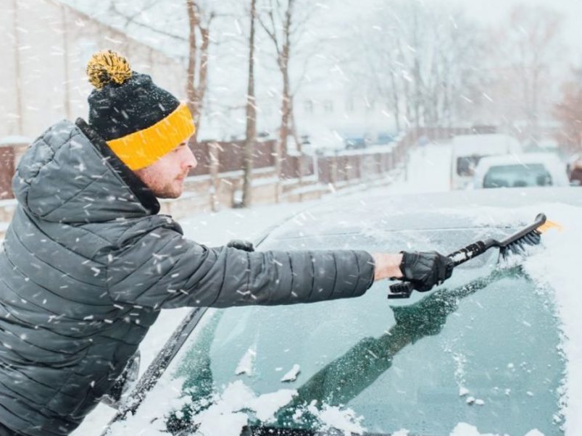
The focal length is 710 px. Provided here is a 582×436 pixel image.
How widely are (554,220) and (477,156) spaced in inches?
620

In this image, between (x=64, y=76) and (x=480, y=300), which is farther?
(x=64, y=76)

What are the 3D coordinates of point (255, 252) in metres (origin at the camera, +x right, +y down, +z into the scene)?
(-0.10, 0.10, 2.04)

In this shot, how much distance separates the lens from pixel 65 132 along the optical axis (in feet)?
6.43

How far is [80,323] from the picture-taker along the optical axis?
193cm

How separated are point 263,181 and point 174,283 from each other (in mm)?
21135

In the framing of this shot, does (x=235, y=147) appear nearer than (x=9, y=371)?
No

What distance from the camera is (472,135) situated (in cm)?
1948

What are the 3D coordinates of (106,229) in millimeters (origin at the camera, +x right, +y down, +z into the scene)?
(-480, 29, 1849)

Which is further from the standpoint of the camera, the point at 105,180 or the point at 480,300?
the point at 480,300

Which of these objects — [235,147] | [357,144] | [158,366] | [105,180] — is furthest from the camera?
[357,144]

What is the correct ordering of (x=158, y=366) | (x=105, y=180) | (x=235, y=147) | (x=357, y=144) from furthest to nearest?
(x=357, y=144)
(x=235, y=147)
(x=158, y=366)
(x=105, y=180)

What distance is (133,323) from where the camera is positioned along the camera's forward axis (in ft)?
6.71

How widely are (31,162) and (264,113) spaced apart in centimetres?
2082

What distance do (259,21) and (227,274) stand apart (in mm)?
20451

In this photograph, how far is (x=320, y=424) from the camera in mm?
1941

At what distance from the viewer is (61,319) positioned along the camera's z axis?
1927 mm

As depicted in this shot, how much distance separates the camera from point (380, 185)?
34.6m

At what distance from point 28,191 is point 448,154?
2332 inches

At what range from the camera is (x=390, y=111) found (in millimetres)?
79653

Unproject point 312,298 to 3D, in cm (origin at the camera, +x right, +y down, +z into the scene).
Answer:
(6, 23, 199)

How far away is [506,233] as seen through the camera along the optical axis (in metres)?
2.60

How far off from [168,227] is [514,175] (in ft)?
31.8
